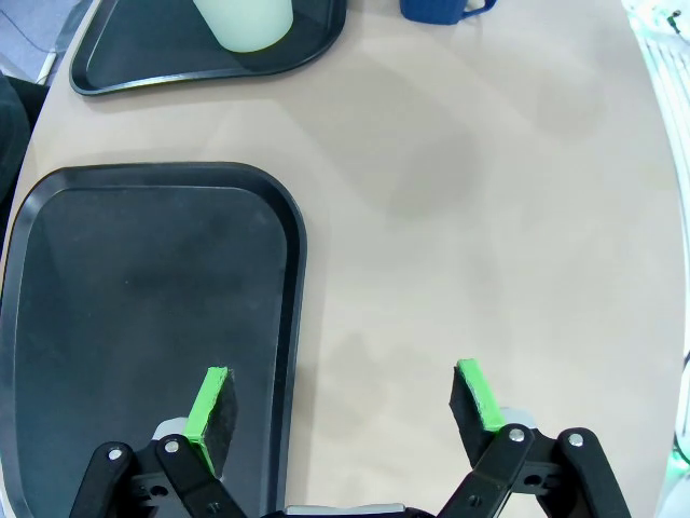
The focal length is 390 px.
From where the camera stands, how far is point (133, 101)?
278mm

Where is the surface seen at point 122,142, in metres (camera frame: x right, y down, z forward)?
(-0.180, -0.100, 0.272)

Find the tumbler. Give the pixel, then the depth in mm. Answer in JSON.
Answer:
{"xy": [244, 23], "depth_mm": 239}

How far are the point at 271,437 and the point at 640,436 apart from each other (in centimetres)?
27.2

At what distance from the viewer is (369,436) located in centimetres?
22.8

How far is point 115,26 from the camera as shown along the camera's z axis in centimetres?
29.6

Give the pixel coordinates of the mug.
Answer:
(443,10)

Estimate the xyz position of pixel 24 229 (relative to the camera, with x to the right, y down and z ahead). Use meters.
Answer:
(-0.277, -0.032, 0.256)

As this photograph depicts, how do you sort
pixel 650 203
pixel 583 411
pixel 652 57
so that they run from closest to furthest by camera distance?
pixel 583 411, pixel 650 203, pixel 652 57

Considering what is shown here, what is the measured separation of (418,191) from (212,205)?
0.139 meters

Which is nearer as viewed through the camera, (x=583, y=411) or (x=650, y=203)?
(x=583, y=411)

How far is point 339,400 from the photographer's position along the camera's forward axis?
0.232 meters

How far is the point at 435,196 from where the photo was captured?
25.1 centimetres

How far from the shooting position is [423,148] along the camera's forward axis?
25.6 cm

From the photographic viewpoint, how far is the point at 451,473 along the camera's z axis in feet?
0.724

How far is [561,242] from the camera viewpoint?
0.242 metres

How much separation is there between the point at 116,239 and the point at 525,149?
1.001ft

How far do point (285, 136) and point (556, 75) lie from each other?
0.746 ft

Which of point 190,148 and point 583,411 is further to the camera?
point 190,148
